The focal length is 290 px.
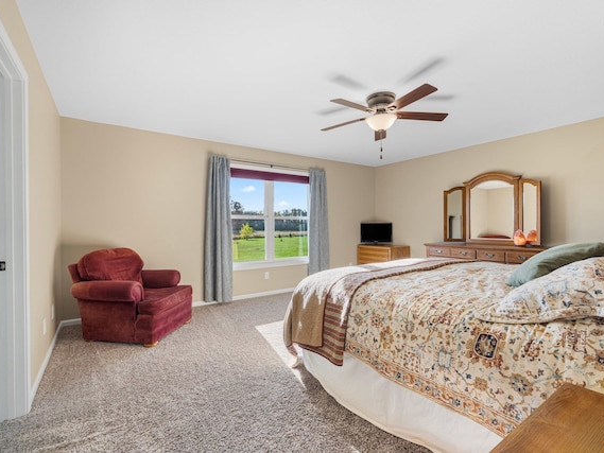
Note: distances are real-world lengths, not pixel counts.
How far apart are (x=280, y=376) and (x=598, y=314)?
1.92m

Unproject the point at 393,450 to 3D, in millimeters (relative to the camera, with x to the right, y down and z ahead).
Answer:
(475, 1172, 1542)

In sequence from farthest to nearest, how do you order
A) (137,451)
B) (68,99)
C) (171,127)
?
(171,127) > (68,99) > (137,451)

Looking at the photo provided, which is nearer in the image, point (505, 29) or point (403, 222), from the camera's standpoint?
point (505, 29)

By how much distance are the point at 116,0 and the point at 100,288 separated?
2.31m

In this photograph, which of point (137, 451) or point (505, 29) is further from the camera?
point (505, 29)

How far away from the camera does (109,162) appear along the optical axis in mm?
3590

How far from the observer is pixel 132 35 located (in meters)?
1.94

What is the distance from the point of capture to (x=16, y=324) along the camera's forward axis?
1740mm

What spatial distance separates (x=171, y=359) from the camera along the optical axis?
8.36 ft

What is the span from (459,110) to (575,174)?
182cm

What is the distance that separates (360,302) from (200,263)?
3.01m

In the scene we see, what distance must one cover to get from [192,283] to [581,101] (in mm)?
5025

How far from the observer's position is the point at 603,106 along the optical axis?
10.5 feet

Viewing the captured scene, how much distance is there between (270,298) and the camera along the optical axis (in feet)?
15.4

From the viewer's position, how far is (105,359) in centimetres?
252

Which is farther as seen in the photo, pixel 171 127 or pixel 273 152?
pixel 273 152

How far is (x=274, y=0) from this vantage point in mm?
1658

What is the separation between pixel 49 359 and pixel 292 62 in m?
3.22

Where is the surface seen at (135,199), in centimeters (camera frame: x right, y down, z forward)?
(-219, -35, 376)

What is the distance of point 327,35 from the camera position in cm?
196

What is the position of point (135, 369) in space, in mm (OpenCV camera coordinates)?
(-1370, 1176, 2349)

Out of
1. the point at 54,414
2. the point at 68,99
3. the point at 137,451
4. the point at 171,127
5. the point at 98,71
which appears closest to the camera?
the point at 137,451
